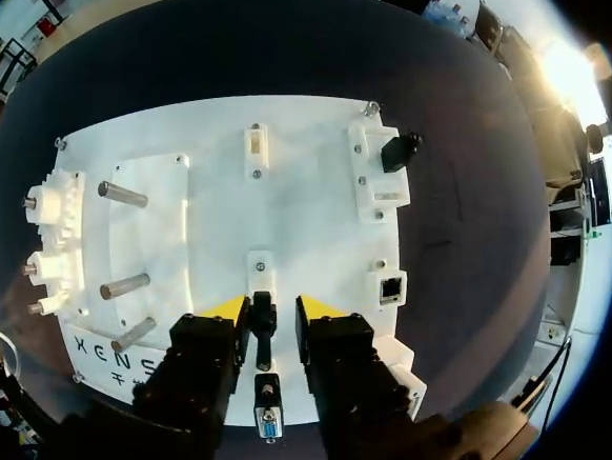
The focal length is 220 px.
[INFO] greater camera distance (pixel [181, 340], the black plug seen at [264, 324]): The black plug seen at [264, 324]
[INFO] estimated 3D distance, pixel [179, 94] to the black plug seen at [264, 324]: 6.7 in
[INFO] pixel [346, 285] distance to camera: 5.4 in
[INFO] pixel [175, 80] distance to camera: 5.0 in
